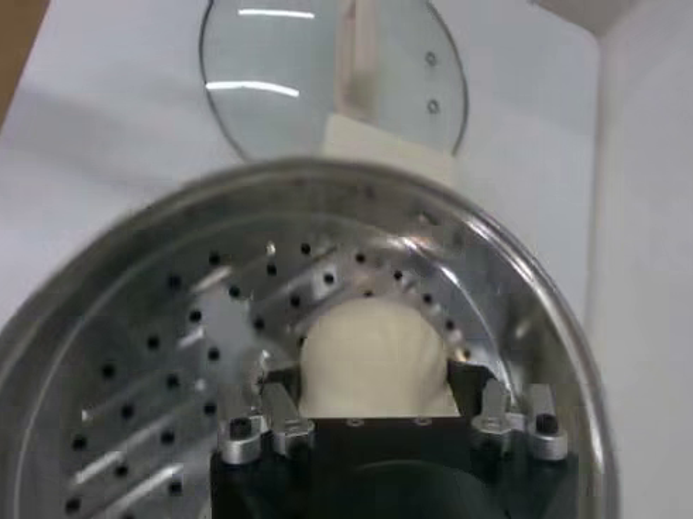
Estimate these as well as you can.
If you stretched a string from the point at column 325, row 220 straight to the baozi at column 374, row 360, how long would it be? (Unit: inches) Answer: 3.6 in
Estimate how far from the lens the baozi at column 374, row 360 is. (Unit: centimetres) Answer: 22.6 cm
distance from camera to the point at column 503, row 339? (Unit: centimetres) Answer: 28.6 cm
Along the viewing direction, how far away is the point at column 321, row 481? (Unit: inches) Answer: 5.3 in
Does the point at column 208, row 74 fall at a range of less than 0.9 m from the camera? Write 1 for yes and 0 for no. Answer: 1
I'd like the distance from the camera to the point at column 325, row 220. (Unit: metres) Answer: 0.276 m
